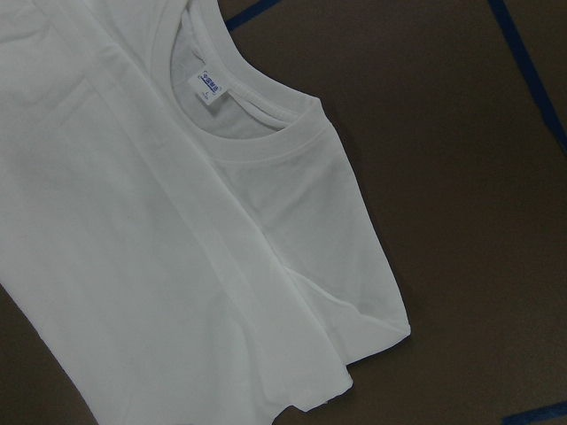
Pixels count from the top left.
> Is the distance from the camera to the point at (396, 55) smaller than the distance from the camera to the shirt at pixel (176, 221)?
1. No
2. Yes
2. Yes
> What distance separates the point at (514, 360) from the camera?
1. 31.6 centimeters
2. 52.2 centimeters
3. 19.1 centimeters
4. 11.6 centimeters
1. 31.6 centimeters
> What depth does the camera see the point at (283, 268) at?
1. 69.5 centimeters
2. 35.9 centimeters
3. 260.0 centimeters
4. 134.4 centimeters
2. 35.9 centimeters
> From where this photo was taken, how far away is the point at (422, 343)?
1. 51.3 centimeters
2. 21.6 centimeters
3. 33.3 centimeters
3. 33.3 centimeters
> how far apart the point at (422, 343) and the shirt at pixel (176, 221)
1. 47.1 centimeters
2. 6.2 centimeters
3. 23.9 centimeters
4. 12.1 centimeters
3. 23.9 centimeters
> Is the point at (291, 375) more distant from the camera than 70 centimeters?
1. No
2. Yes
1. No
